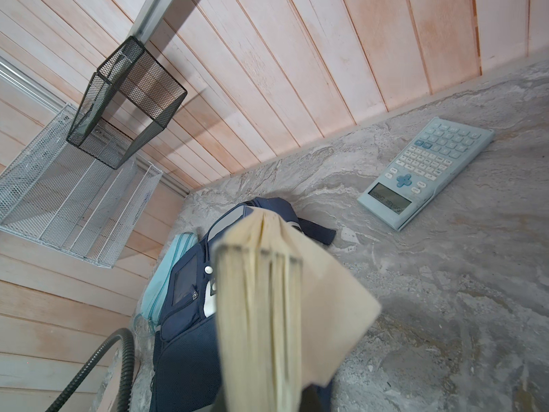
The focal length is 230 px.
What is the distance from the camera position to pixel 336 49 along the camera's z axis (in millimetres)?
406

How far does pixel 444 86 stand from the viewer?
410mm

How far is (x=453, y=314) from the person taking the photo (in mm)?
250

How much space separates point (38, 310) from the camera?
598 mm

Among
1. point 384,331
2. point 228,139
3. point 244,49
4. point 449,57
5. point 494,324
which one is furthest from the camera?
point 228,139

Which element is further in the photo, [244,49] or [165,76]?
[165,76]

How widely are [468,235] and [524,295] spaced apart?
0.220ft

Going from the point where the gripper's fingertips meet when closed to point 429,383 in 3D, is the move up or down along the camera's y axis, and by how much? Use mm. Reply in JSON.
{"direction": "down", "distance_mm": 114}

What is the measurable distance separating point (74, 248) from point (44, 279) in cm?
13.4

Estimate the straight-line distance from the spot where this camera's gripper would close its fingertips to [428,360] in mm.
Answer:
241

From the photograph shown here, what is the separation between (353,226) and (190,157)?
59.9cm

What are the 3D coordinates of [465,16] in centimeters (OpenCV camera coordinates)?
(26.7, -24.9, 33.3)

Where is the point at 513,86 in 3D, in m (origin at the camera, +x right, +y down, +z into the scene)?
(0.319, -0.150, 0.323)

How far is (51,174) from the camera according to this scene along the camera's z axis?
1.937ft

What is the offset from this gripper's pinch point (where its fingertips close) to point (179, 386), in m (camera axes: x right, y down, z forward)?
(-0.141, 0.211, 0.259)

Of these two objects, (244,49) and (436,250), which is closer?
(436,250)

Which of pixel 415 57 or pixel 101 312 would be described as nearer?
pixel 415 57

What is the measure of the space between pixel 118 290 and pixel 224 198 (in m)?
0.465

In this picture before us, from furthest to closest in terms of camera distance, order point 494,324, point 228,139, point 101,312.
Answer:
1. point 101,312
2. point 228,139
3. point 494,324

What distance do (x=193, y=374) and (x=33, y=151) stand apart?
0.641 metres

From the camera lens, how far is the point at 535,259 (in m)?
0.233

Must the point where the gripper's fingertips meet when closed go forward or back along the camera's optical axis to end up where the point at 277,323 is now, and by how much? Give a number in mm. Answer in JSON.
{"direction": "back", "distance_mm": 28}

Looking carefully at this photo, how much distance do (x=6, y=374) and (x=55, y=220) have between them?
0.365m

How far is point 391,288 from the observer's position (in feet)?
0.973

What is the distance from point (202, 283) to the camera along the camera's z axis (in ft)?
1.415

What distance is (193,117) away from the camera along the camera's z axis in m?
0.620

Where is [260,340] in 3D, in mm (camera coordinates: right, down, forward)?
(-4, 35, 65)
